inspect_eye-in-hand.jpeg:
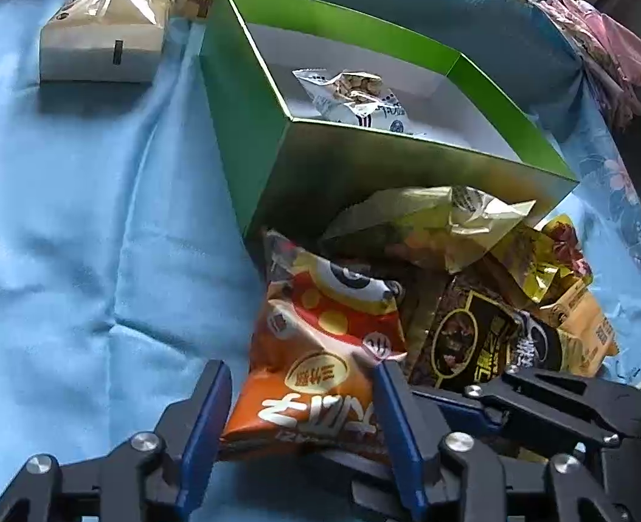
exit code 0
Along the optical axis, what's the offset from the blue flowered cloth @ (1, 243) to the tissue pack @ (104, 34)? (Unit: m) 0.060 metres
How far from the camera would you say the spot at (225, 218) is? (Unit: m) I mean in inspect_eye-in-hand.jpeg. 0.180 metres
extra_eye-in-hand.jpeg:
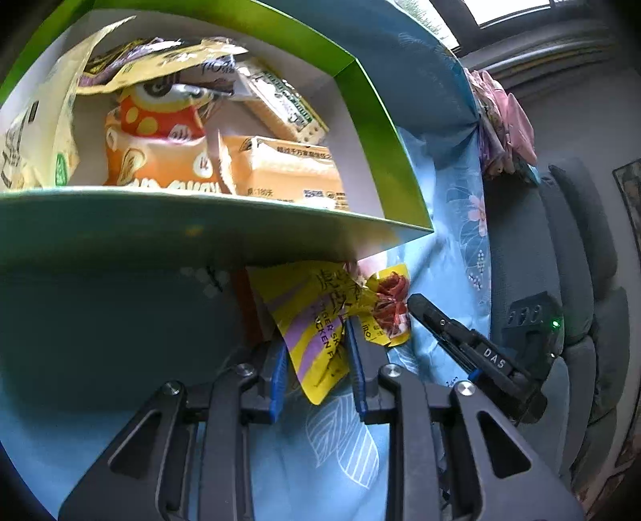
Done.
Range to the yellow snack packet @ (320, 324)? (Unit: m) 0.121 metres
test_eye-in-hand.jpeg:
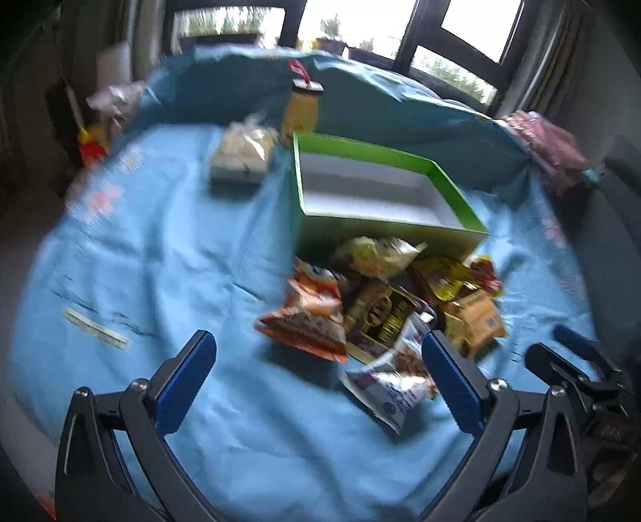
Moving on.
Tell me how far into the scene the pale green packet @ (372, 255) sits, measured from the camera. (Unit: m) 0.231 metres
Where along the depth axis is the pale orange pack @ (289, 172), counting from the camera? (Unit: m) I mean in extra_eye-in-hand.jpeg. 0.131 metres
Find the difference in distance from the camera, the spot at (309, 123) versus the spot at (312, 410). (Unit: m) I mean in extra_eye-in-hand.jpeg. 0.052 metres
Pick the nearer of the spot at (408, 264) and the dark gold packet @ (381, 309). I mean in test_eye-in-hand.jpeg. the dark gold packet @ (381, 309)
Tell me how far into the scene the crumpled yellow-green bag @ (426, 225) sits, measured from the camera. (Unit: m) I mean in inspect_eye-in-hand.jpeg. 0.149 metres
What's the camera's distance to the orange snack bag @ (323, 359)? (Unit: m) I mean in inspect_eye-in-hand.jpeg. 0.119 metres
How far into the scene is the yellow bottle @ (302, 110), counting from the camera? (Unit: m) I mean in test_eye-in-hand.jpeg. 0.404 metres
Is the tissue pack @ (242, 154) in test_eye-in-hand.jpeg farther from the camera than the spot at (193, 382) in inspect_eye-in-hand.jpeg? yes
